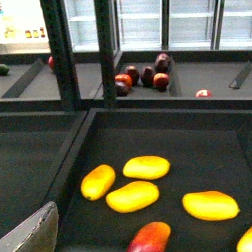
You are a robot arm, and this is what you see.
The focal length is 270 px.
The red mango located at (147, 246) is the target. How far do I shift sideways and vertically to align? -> left: 6mm / down: 336mm
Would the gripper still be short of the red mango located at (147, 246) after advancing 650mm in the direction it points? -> nope
